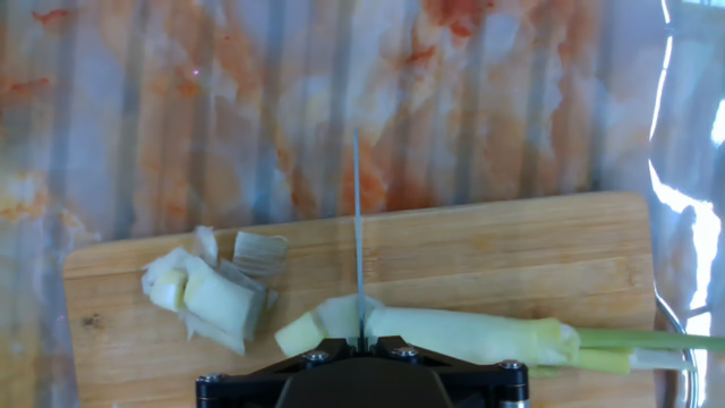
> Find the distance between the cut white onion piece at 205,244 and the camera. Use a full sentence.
In camera coordinates, the cut white onion piece at 205,244 has a depth of 0.283 metres.
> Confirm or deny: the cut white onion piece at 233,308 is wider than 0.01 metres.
Yes.
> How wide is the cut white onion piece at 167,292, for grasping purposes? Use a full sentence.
To grasp the cut white onion piece at 167,292, the gripper must open about 0.017 metres.
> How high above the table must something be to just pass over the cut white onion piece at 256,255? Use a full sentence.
The top of the cut white onion piece at 256,255 is 0.020 metres above the table.
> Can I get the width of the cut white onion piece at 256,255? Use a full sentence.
The width of the cut white onion piece at 256,255 is 0.028 metres.
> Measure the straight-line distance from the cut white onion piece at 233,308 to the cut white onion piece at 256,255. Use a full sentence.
The direct distance between the cut white onion piece at 233,308 and the cut white onion piece at 256,255 works out to 0.032 metres.
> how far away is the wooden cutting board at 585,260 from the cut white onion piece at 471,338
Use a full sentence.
Between the cut white onion piece at 471,338 and the wooden cutting board at 585,260, the distance is 0.083 metres.
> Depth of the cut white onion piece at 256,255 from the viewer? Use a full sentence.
From the viewpoint of this photo, the cut white onion piece at 256,255 is 0.291 metres away.
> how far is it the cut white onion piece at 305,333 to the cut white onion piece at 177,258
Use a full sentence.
A straight line from the cut white onion piece at 305,333 to the cut white onion piece at 177,258 would be 0.081 metres long.
